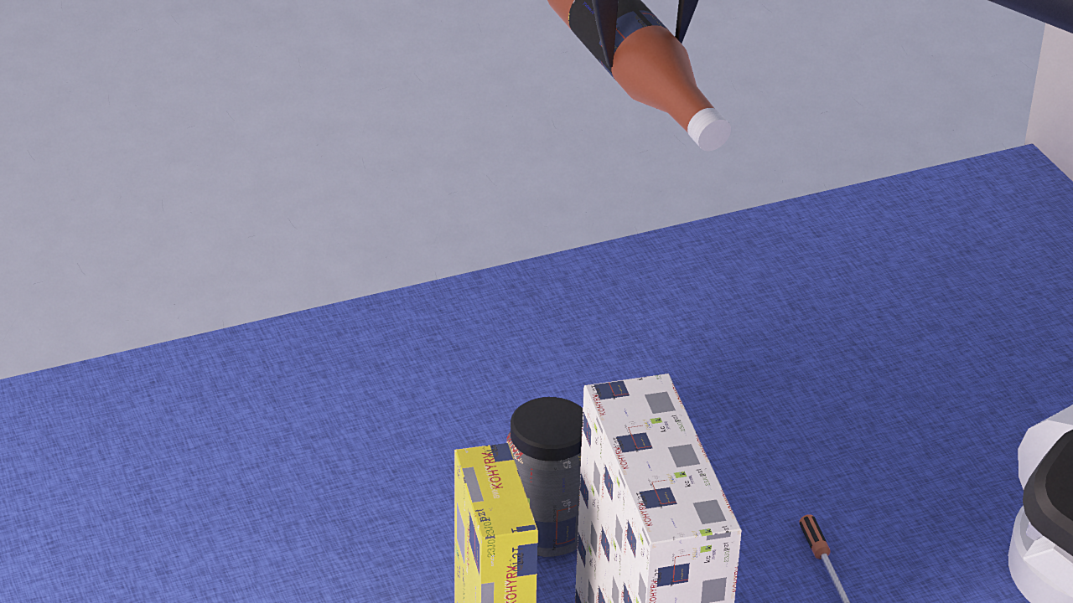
Of the bottle at pixel 650,66 and the jar at pixel 550,468, which is a longer way from the camera?
A: the jar B: the bottle
B: the bottle
The jar at pixel 550,468 to the bottle at pixel 650,66, how far?
A: 1.3 ft B: 0.6 ft C: 2.8 ft
A: 1.3 ft
Checking: how far is the spot at pixel 718,258 from my camera right now?
A: 6.6 ft B: 1.0 ft C: 3.5 ft D: 1.8 ft
A: 6.6 ft
Find the difference in distance from the camera, the spot at pixel 612,208 versus the spot at pixel 591,512.
A: 3.3 ft B: 6.5 ft
B: 6.5 ft
Distance of the screwdriver at pixel 821,550 from the lens?
A: 3.3 ft B: 9.4 ft C: 5.6 ft
C: 5.6 ft
What's the camera's distance to the spot at pixel 544,300?
A: 31.0 ft B: 10.8 ft C: 18.3 ft D: 6.4 ft
D: 6.4 ft
